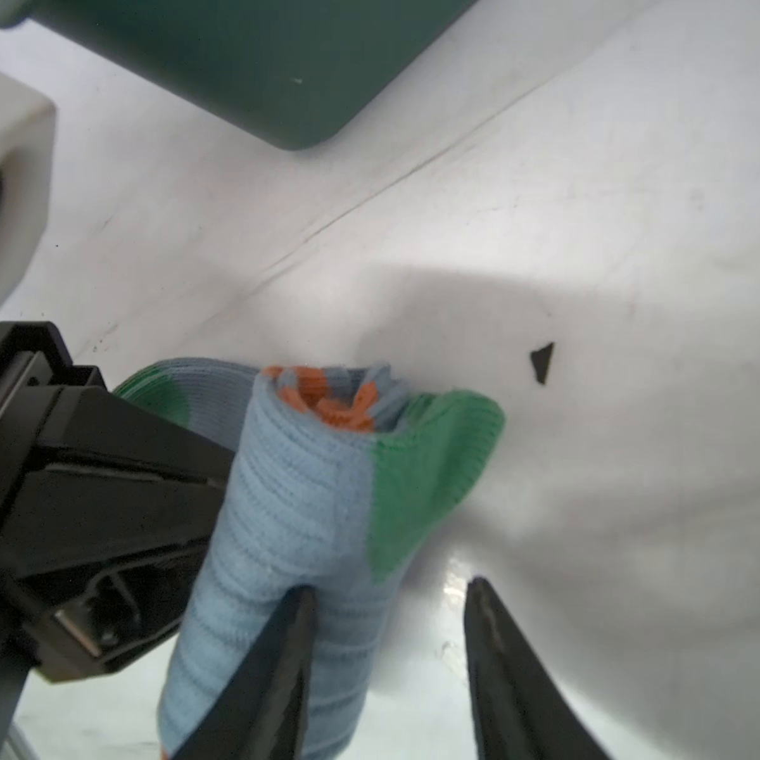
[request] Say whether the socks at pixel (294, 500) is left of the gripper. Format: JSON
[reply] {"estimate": true}
